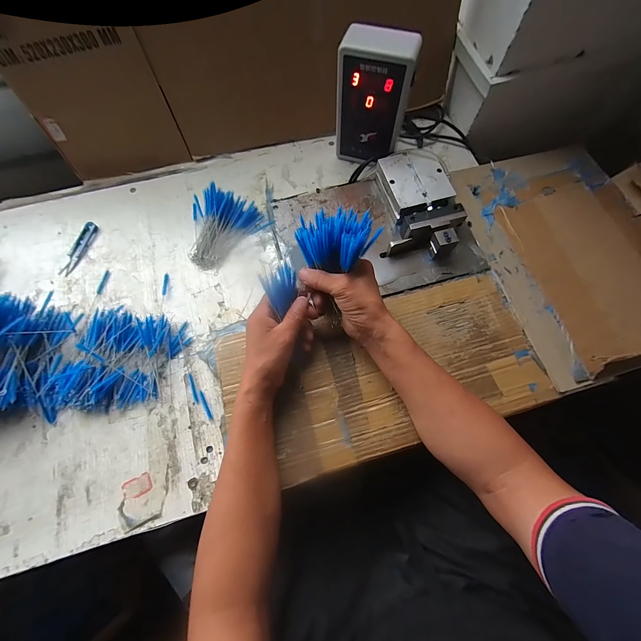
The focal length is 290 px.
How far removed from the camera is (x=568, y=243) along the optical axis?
0.49 meters

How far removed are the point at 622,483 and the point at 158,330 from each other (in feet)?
3.55

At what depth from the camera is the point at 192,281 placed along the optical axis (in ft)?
1.59

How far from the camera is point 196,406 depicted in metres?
0.41

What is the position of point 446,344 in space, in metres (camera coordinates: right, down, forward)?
(0.186, 0.036, 0.432)

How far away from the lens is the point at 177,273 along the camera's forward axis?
1.612ft

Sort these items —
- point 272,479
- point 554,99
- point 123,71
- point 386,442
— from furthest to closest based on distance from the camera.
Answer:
point 554,99, point 123,71, point 386,442, point 272,479

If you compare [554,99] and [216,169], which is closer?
[216,169]

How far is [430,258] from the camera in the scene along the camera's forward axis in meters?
0.47

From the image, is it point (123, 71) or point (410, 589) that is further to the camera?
point (123, 71)

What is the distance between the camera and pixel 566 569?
238 millimetres

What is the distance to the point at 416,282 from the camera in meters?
0.46

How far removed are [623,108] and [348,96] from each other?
72.2 centimetres

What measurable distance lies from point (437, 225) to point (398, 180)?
10.5 centimetres

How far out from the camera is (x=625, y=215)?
0.52 meters

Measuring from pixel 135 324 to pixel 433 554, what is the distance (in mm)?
544

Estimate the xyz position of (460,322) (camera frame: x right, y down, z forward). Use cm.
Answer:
(21.4, 0.2, 44.6)

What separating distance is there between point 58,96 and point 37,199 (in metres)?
0.19

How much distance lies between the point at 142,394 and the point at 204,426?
0.10 metres

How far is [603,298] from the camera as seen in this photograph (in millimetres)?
451

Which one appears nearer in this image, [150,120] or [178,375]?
[178,375]

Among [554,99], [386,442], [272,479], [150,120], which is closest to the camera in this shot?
[272,479]

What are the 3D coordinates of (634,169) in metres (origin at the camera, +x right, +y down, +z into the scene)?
(0.550, -0.264, 0.511)
